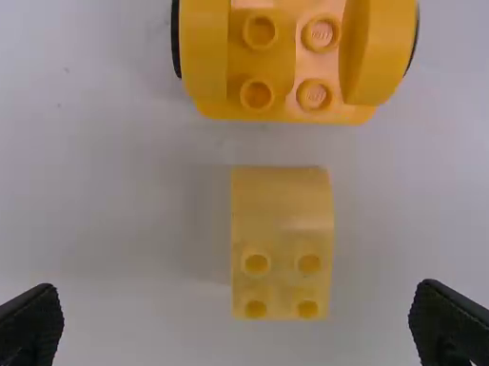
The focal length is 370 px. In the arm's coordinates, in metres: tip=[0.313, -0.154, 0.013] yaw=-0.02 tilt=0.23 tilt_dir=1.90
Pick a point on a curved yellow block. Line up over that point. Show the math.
Curved yellow block: at (283, 240)
Where the gripper would land: (242, 266)
Error right in the picture ~ 0.012 m
Error up in the picture ~ 0.008 m
Picture right, in the arm's axes = (cos(yaw), sin(yaw)) = (cos(-0.02), sin(-0.02)) = (1.000, -0.020)
Picture up, in the arm's axes = (-sin(yaw), cos(yaw)) = (0.020, 1.000)
Move = error right * picture right + error up * picture up = 0.012 * (1.000, -0.020) + 0.008 * (0.020, 1.000) = (0.012, 0.008) m
Goal = tip + move = (0.313, -0.154) + (0.012, 0.008) = (0.325, -0.146) m
Length of the move = sqrt(0.012**2 + 0.008**2) = 0.014 m
Lined up before moving (within 0.02 m)? 0.014 < 0.02, so yes
